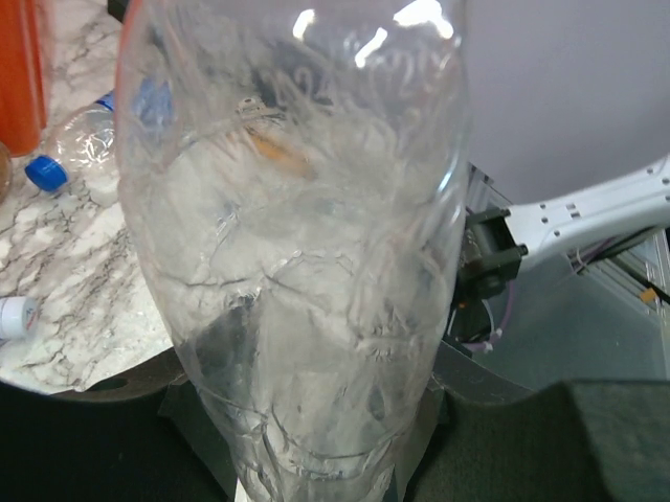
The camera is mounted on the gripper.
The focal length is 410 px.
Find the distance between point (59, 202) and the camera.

I'd say 39.8 centimeters.

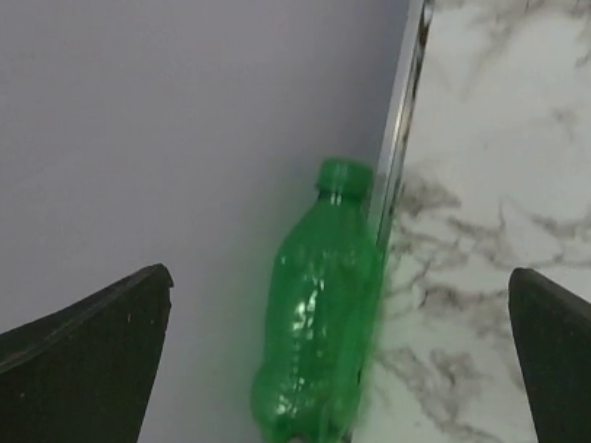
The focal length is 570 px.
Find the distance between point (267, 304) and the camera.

I'd say 33.0 centimeters.

